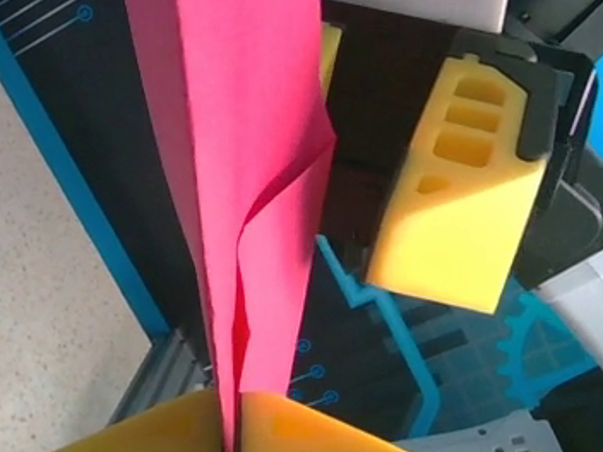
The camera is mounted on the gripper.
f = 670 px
What's the range from the camera to the spot at pixel [367, 214]?
A: 10 cm
B: 41 cm
C: 20 cm

C

Estimate depth: the spot at pixel [480, 19].
A: 18 cm
B: 12 cm

A

Less than 20 cm from the camera: is that where the spot at pixel [430, 117] is?
A: Yes
B: No

A

Between the spot at pixel [437, 257] and the spot at pixel [79, 252], which is further from where the shot was taken?
A: the spot at pixel [79, 252]
B: the spot at pixel [437, 257]

A

Depth to the spot at pixel [528, 310], please.
A: 44 cm
B: 132 cm
C: 76 cm

C

Give me the depth of the spot at pixel [77, 254].
A: 65 cm
B: 17 cm
C: 33 cm

A

